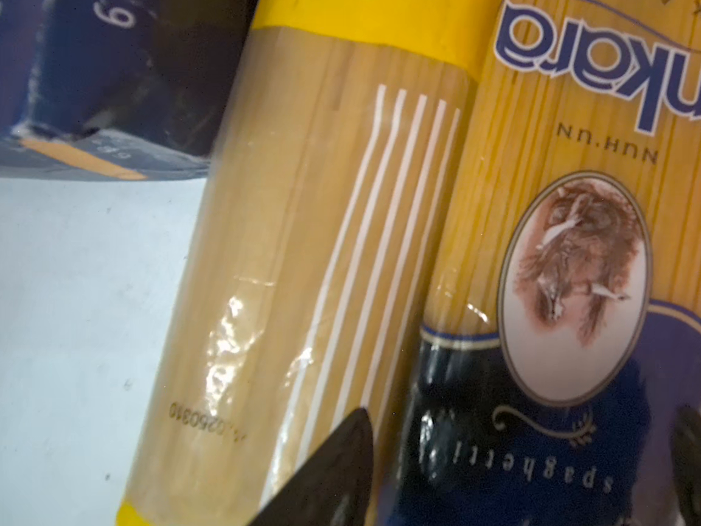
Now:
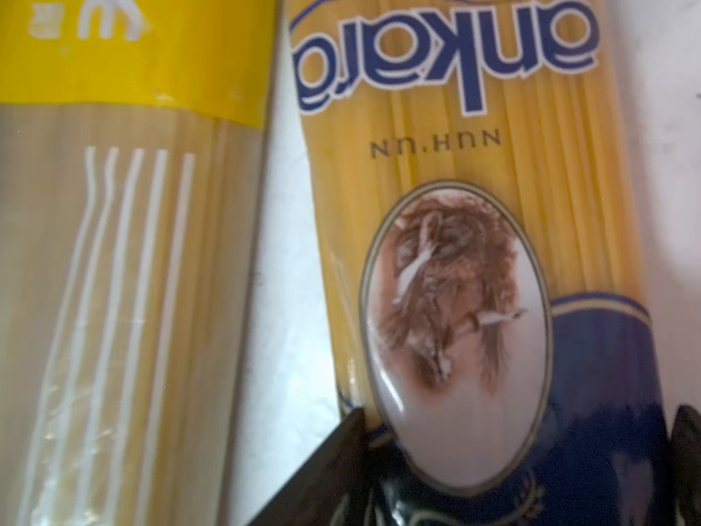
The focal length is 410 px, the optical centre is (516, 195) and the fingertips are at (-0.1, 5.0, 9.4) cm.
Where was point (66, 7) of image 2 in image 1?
out of view
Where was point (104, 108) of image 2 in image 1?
[399, 53]
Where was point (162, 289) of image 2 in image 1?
[429, 221]
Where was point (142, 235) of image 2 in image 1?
[419, 171]
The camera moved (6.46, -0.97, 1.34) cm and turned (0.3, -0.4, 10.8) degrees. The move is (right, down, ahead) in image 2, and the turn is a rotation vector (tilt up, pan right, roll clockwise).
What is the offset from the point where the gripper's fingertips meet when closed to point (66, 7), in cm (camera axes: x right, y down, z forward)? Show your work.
Match in image 1: out of view, so can't triangulate
Estimated depth ≈ 10.5 cm
Right of the camera ≈ -11.5 cm
Down from the camera ≈ -4.5 cm
From the fingertips = (right, down, depth) − fingertips = (-11.5, -4.5, 10.5) − (-0.1, 5.0, 9.4) = (-11.4, -9.5, 1.1) cm
Between the fingers? no
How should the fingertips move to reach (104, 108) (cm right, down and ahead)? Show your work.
Match in image 1: (399, 53)
Lens distortion: small
Without the rotation = (399, 53) rotated by (-0.3, 0.4, -10.8) degrees = (378, 80)
Parallax in x = 378 − 104 = 274 px
Pixels from centre = 378 − 516 = -138 px
Depth = (focal length × move right − pixels from centre × move ahead) ÷ parallax = (410 × 6.46 − (-138) × 1.34) ÷ 274 = (2648.6 − (-184.92)) ÷ 274 = 2833.52 ÷ 274 = 10.3 cm
Right of the camera = (x − centre x) × depth ÷ focal length = (104 − 516) × 10.3 ÷ 410 = -10.4 cm
Down from the camera = (y − centre y) × depth ÷ focal length = (108 − 195) × 10.3 ÷ 410 = -2.2 cm
From the fingertips = (right, down, depth) − fingertips = (-10.4, -2.2, 10.3) − (-0.1, 5.0, 9.4) = (-10.3, -7.2, 0.9) cm
Between the fingers? no
